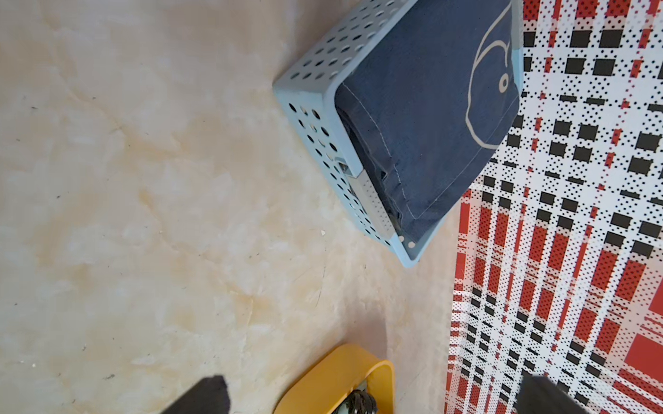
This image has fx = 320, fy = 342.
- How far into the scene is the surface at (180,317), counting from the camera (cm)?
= 27.1
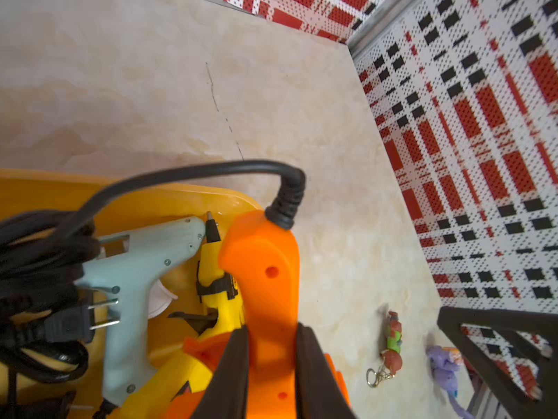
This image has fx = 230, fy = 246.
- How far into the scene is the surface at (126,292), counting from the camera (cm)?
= 16.7
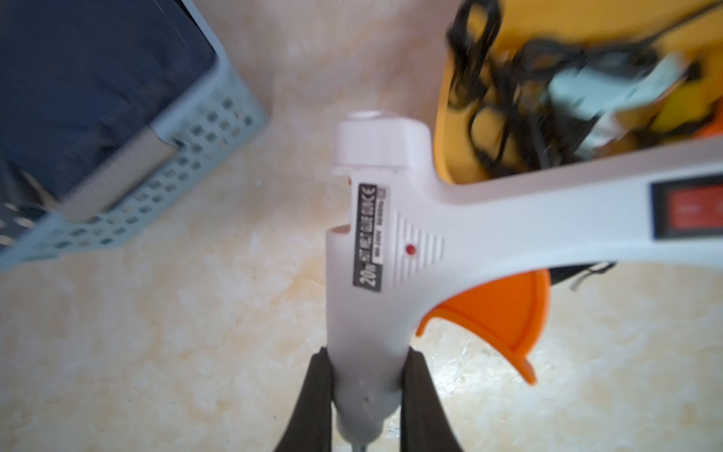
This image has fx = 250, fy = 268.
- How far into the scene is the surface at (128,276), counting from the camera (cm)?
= 24.5
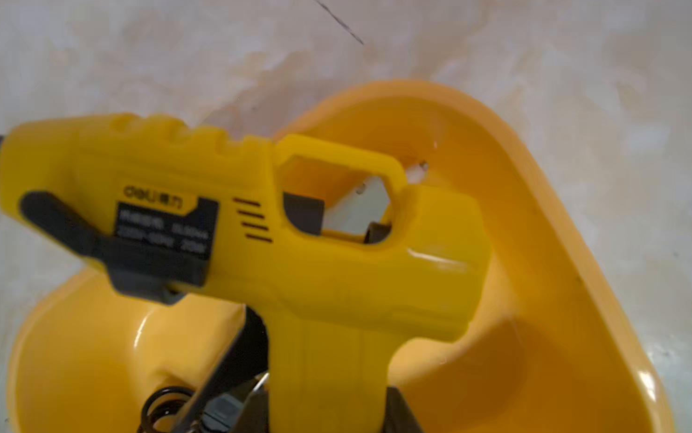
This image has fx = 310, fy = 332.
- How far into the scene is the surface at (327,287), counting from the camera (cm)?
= 6.8
